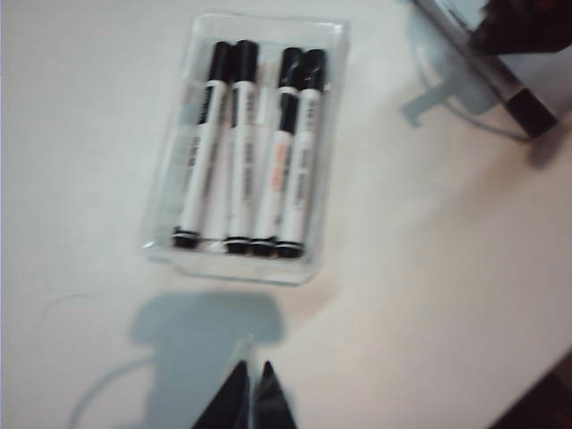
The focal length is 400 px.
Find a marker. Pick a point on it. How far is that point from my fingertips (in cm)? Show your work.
Where the fingertips would meet: at (253, 378), depth ≈ 9.5 cm
Marker: at (206, 142), depth ≈ 25.7 cm
Forward = object depth - fingertip depth = 25.7 - 9.5 = 16.2 cm
Right of the fingertips ≈ -4.6 cm
Down from the fingertips ≈ -8.4 cm
Distance = √(forward² + right² + down²) = √(16.2² + (-4.6)² + (-8.4)²) = 18.8 cm
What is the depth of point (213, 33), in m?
0.30
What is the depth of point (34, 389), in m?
0.23
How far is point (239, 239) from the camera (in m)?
0.24
